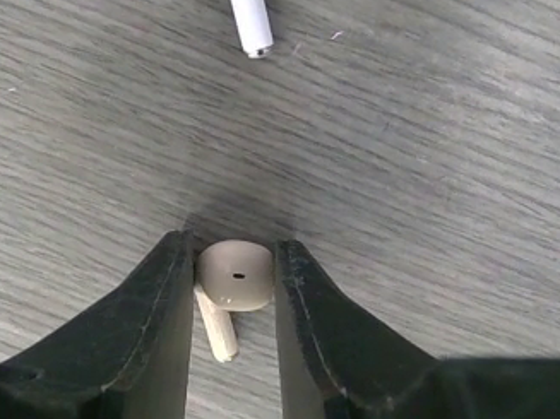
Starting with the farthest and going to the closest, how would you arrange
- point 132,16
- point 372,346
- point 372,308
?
point 372,308 → point 132,16 → point 372,346

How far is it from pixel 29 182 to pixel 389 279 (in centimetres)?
8.4

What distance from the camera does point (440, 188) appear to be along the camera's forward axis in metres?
0.146

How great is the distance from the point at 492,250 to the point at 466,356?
2.8 centimetres

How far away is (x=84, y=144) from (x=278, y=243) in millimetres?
47

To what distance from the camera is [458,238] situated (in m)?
0.150

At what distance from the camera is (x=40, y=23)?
0.133 m

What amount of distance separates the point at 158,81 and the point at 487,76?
0.067 meters

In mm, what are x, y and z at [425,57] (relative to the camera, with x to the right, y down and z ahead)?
(29, -31, 135)

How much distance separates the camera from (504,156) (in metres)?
0.143

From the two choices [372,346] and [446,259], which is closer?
[372,346]

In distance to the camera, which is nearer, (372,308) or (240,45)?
(240,45)

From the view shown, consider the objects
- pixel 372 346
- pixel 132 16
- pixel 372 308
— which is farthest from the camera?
pixel 372 308

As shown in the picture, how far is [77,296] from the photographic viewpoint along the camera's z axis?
15.7 cm

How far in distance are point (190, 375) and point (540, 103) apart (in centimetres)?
10.1

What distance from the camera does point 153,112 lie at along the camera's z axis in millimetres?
140

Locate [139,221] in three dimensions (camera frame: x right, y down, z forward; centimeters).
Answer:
(-3.2, 0.3, 15.0)

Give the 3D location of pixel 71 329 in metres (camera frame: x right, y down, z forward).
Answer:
(-0.029, 0.017, 0.093)

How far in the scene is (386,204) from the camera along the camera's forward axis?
0.147 m

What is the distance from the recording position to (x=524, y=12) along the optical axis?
0.431 ft

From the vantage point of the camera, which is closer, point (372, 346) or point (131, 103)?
point (372, 346)

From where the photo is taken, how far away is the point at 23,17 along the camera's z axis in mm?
133

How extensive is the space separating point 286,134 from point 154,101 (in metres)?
0.029
